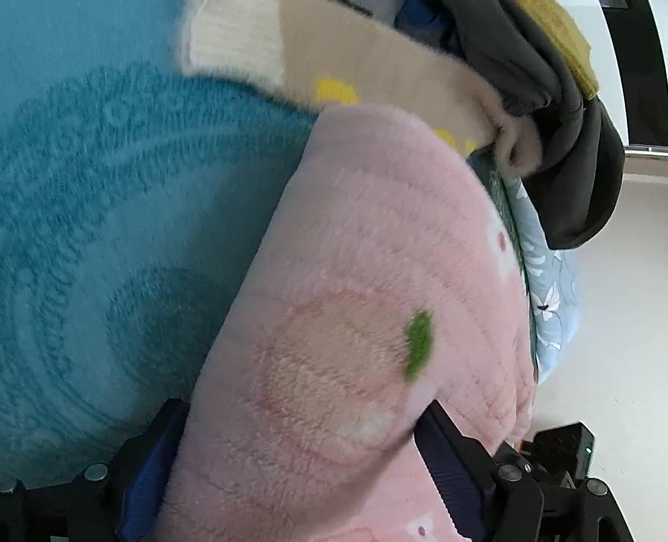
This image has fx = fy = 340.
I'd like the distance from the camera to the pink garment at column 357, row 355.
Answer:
~0.09 m.
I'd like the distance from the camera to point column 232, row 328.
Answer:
~0.09 m.
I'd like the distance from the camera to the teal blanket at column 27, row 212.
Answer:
~0.07 m.
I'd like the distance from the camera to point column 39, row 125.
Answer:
~0.07 m.
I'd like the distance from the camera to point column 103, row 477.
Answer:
~0.05 m.
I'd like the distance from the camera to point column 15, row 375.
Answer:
~0.06 m.
